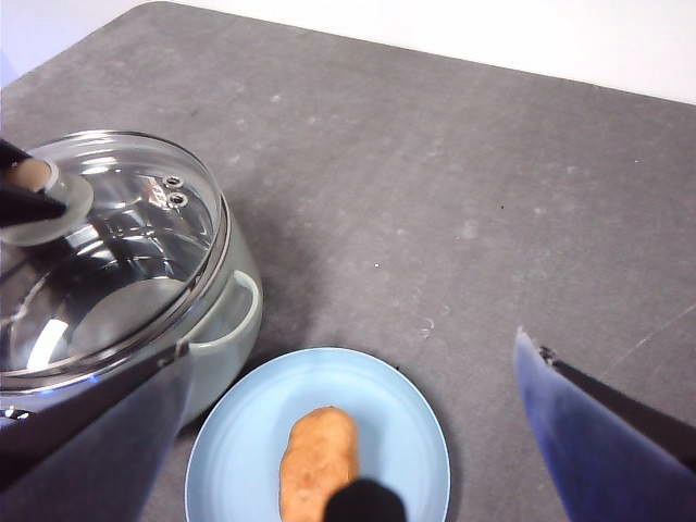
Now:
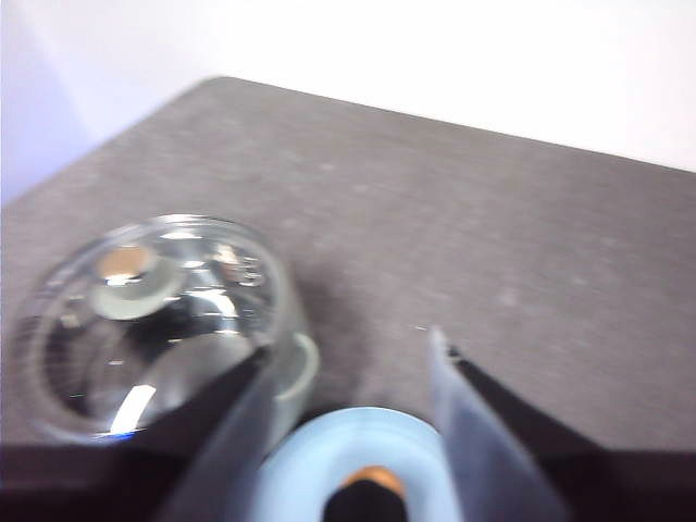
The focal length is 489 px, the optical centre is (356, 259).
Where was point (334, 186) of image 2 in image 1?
[283, 118]
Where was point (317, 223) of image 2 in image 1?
[265, 158]
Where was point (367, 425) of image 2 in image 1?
[319, 366]
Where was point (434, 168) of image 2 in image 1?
[391, 97]
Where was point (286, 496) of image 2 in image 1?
[235, 442]
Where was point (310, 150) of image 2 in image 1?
[257, 80]
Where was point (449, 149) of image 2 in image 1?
[407, 77]
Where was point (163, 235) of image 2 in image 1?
[82, 168]
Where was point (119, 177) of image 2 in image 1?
[43, 114]
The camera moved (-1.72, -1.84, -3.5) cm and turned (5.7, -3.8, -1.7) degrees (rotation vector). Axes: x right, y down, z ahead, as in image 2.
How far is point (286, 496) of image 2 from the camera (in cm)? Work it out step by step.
Same point in image 1: (235, 442)
Lens distortion: small
Corrected for the turn = (235, 442) rotated by (-5.7, 3.8, 1.7) degrees = (258, 493)
Parallax in x = 258 - 286 = -28 px
Pixels from centre = 258 - 356 = -98 px
Depth = (focal length × move right - pixels from centre × move ahead) / parallax = (489 × (-1.72) - (-98) × (-3.5)) / (-28) = (-841.08 - 343) / (-28) = -1184.08 / (-28) = 42.3 cm
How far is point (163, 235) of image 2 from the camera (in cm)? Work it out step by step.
Same point in image 1: (82, 168)
Lens distortion: small
Corrected for the turn = (82, 168) rotated by (-5.7, 3.8, 1.7) degrees = (129, 213)
Parallax in x = 129 - 163 = -34 px
Pixels from centre = 129 - 356 = -227 px
Depth = (focal length × move right - pixels from centre × move ahead) / parallax = (489 × (-1.72) - (-227) × (-3.5)) / (-34) = (-841.08 - 794.5) / (-34) = -1635.58 / (-34) = 48.1 cm
